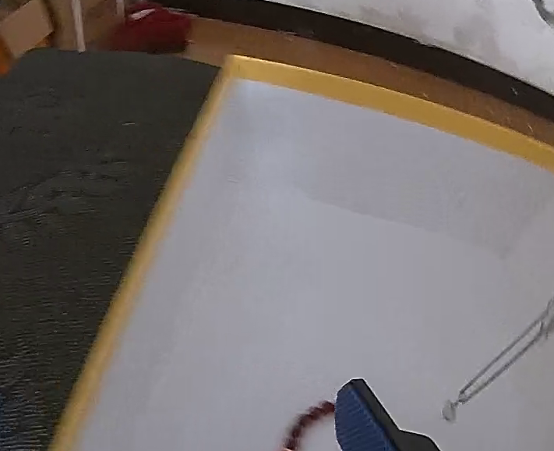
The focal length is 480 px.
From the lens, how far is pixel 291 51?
1.480 m

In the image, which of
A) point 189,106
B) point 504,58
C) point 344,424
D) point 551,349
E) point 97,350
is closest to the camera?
point 344,424

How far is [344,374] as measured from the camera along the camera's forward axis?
27.1cm

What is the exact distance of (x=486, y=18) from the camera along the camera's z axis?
1381mm

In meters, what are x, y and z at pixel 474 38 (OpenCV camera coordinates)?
(0.699, -0.625, 1.444)

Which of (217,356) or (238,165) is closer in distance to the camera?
(217,356)

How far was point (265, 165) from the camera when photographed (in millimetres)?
338

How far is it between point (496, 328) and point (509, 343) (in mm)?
15

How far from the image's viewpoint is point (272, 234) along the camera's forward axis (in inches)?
12.99

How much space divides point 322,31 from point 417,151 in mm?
1372

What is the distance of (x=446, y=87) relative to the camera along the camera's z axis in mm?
1525

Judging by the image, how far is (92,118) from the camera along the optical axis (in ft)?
1.282

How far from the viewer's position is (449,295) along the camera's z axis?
325mm

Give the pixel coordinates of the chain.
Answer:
(518, 345)

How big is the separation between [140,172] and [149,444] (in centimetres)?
20.8

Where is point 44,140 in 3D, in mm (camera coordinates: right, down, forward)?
(-190, -74, 361)

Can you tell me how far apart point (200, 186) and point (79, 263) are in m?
0.100
